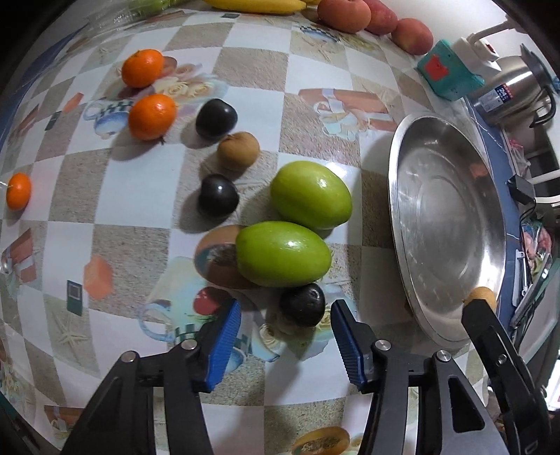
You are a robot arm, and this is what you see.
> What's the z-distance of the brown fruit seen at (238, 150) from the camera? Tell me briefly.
The brown fruit seen at (238, 150) sits about 11.4 cm away.
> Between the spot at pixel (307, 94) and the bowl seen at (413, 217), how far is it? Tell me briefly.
It comes to 14.1 cm.
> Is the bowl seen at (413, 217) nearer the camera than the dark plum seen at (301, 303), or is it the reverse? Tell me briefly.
The dark plum.
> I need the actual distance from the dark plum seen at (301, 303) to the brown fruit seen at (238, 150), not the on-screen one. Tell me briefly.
Just about 9.6 cm.
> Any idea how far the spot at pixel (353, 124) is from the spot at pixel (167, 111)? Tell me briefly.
It's about 14.6 cm.
